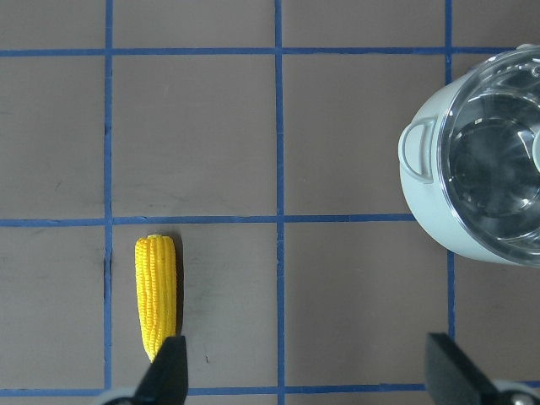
Work out how far the gripper fingertips are from the lid seen at 488,152. Measure in cm.
Answer:
about 44.8cm
